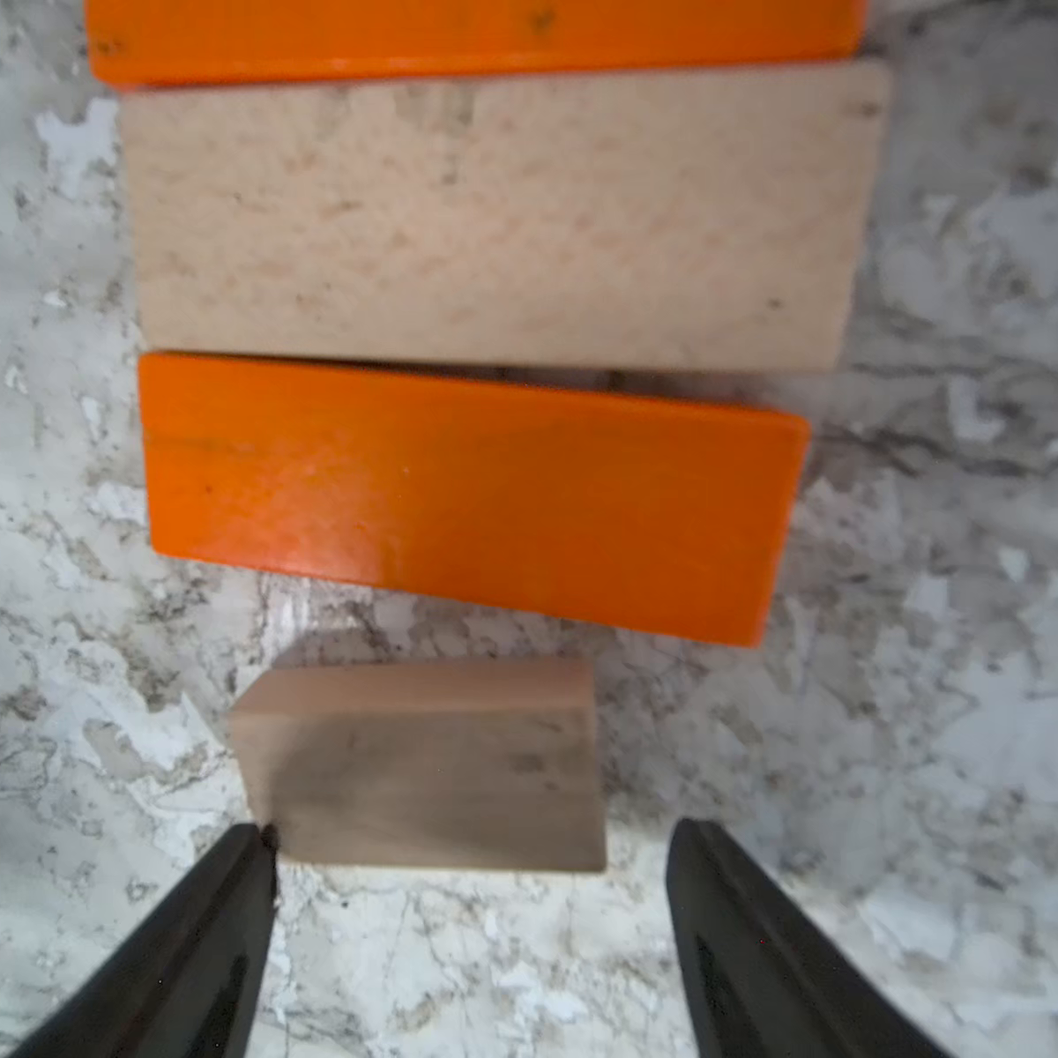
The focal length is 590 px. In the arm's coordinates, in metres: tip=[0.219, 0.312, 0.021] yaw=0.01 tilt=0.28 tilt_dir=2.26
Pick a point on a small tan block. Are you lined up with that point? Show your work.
Small tan block: pixel (421, 759)
Where the gripper would land: (460, 864)
Error right in the picture ≈ -0.006 m
Error up in the picture ≈ 0.018 m
Picture right, in the arm's axes = (cos(yaw), sin(yaw)) = (cos(0.01), sin(0.01)) = (1.000, 0.010)
Picture up, in the arm's axes = (-sin(yaw), cos(yaw)) = (-0.010, 1.000)
Move = error right × picture right + error up × picture up = -0.006 × (1.000, 0.010) + 0.018 × (-0.010, 1.000) = (-0.006, 0.018) m
Target = tip + move = (0.219, 0.312) + (-0.006, 0.018) = (0.213, 0.330) m
Distance to move = √((-0.006)² + 0.018²) = 0.019 m
Lined up (within 0.02 m)? 0.019 < 0.02, so yes
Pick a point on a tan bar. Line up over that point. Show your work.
Tan bar: pixel (495, 219)
Where the gripper would land: (460, 864)
Error right in the picture ≈ 0.004 m
Error up in the picture ≈ 0.088 m
Picture right, in the arm's axes = (cos(yaw), sin(yaw)) = (cos(0.01), sin(0.01)) = (1.000, 0.010)
Picture up, in the arm's axes = (-sin(yaw), cos(yaw)) = (-0.010, 1.000)
Move = error right × picture right + error up × picture up = 0.004 × (1.000, 0.010) + 0.088 × (-0.010, 1.000) = (0.003, 0.088) m
Target = tip + move = (0.219, 0.312) + (0.003, 0.088) = (0.222, 0.400) m
Distance to move = √(0.003² + 0.088²) = 0.088 m
Lined up already (within 0.02 m)? 0.088 ≥ 0.02, so no
